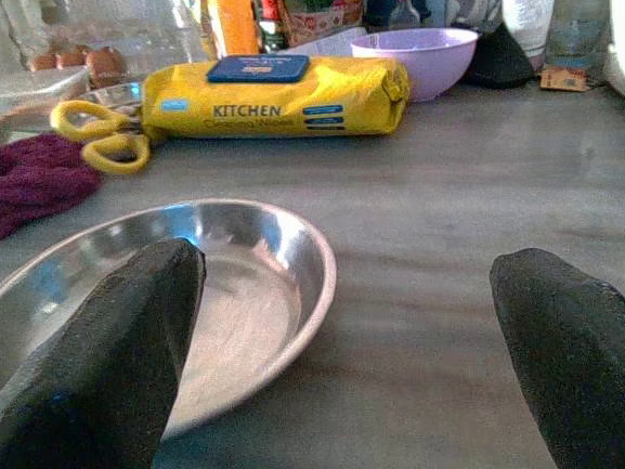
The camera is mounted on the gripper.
Along the camera's optical axis, how much farther is the spot at pixel (564, 171) than the spot at pixel (347, 333)? -> 11.6 centimetres
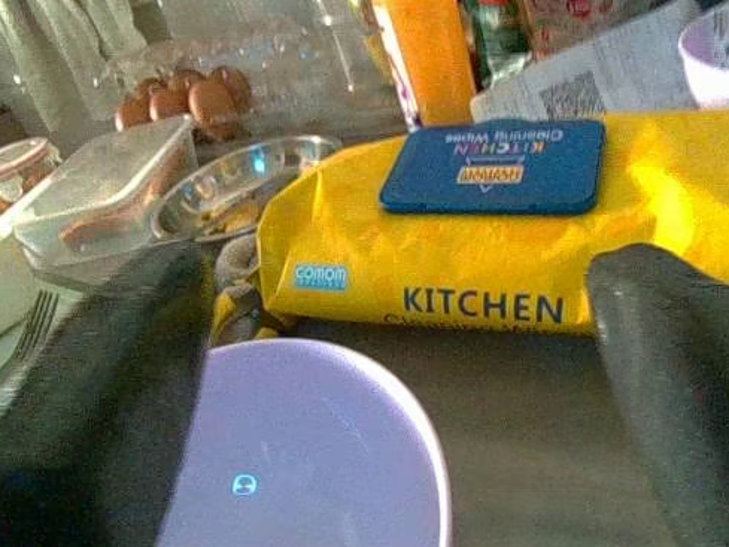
Along the camera's optical axis, how much farther is the spot at pixel (228, 203) than the spot at pixel (728, 477)? -> 35.7 centimetres
